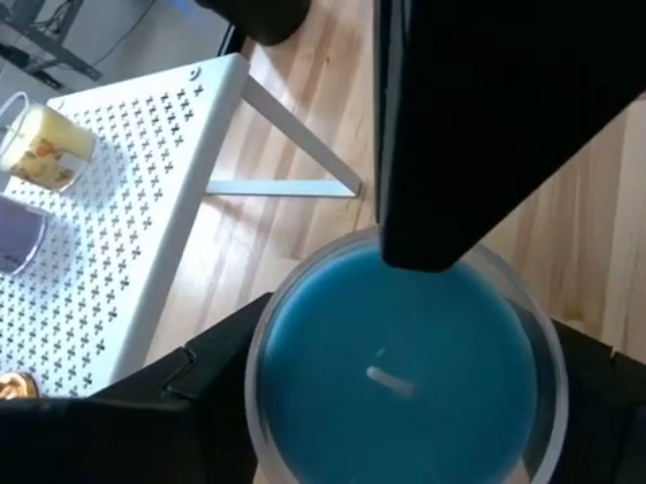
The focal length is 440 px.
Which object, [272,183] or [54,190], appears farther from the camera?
[272,183]

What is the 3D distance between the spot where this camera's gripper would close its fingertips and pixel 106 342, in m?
0.147

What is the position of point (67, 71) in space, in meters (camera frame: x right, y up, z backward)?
(-1.459, 0.977, -2.574)

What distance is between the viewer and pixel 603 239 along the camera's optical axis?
26.2 cm

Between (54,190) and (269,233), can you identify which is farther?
(269,233)

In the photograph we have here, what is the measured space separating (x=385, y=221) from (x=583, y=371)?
0.126ft

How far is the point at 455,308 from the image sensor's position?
74 mm

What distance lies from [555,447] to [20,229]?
0.292m

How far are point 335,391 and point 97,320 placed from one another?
173mm

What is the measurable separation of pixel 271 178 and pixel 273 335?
40.5 centimetres

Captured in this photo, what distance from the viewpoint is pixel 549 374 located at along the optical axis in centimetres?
7.1

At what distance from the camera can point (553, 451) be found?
6.9 cm

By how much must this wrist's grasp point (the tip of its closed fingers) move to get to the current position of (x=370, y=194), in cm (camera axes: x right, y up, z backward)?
(2.6, 6.2, -27.5)

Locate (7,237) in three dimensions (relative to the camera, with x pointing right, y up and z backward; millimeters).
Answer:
(-181, 3, -259)

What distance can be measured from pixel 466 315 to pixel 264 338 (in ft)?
0.116

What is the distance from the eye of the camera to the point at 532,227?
290 millimetres

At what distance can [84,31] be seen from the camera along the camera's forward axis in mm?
2627

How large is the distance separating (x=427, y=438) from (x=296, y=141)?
0.229 m

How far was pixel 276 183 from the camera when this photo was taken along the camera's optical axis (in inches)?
18.14

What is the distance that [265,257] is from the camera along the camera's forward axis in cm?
42.9

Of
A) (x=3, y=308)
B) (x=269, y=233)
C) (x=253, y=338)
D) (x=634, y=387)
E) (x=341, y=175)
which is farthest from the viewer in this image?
(x=269, y=233)

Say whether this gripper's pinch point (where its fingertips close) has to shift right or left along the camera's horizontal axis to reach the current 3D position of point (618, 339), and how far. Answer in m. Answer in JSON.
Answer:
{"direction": "right", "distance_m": 0.152}

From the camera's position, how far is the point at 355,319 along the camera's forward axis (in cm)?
7.5

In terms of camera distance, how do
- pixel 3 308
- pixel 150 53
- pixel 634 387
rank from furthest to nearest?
pixel 150 53, pixel 3 308, pixel 634 387

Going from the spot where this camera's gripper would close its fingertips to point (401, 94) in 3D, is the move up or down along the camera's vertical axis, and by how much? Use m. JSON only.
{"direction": "up", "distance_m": 0.036}

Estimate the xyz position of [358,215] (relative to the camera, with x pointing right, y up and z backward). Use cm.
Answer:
(3.2, 2.3, -38.3)

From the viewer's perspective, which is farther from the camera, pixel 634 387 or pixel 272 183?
pixel 272 183
